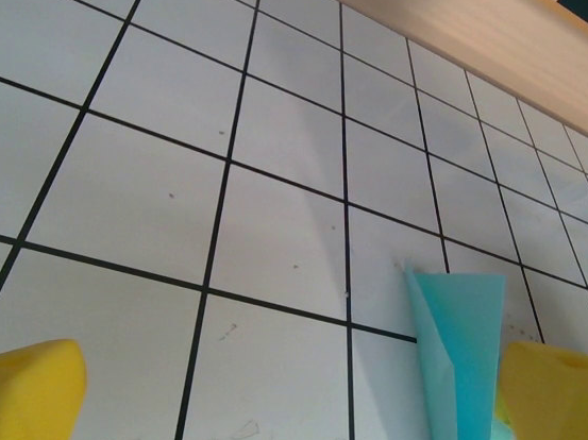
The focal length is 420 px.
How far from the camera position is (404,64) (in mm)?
497

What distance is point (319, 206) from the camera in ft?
1.05

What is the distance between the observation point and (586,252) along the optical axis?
0.48 meters

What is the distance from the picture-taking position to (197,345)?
0.747ft

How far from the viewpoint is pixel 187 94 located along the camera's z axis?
0.31m

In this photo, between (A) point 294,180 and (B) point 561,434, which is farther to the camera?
(A) point 294,180

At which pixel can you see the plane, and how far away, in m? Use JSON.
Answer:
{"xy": [463, 347], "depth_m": 0.266}

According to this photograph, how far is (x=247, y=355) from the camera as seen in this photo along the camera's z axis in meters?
0.24

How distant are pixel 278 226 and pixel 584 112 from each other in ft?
2.05

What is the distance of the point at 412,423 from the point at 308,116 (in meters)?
0.25

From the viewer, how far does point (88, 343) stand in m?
0.20

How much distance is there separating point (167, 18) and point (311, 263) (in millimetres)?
236

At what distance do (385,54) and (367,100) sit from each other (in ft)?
0.34

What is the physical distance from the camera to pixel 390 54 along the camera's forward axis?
49.2 cm

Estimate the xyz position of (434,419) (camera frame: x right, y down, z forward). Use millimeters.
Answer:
(89, 126, 269)

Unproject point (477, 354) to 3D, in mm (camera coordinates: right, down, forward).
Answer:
(111, 81, 256)

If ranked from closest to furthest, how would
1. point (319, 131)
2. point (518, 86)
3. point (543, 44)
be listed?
point (319, 131) → point (543, 44) → point (518, 86)

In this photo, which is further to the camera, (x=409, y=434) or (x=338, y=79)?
(x=338, y=79)
